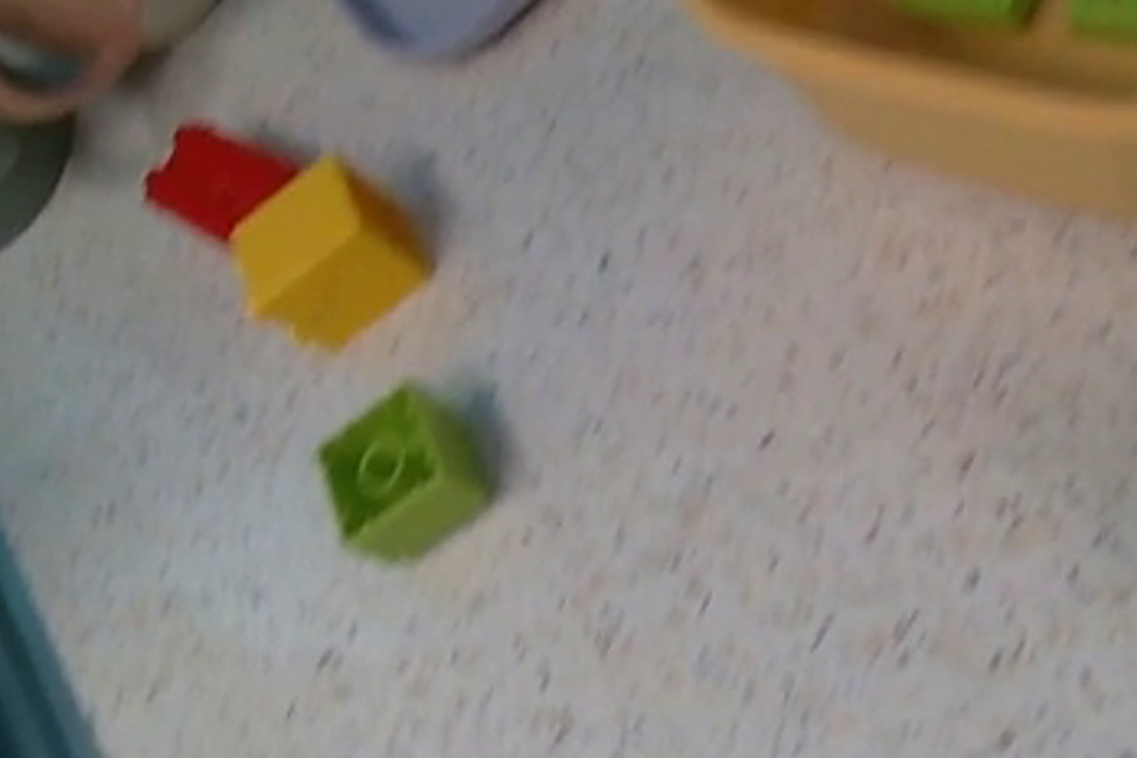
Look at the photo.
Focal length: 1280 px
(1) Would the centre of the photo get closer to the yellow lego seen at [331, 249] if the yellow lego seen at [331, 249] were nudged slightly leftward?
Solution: no
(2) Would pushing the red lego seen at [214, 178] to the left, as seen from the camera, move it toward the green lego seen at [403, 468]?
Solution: no
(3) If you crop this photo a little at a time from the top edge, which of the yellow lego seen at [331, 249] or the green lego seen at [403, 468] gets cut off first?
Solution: the yellow lego
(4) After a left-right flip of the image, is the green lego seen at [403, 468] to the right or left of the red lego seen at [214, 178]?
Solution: left
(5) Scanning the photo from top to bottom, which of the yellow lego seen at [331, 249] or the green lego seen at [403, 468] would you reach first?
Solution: the yellow lego
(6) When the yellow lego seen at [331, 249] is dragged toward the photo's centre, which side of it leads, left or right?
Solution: right
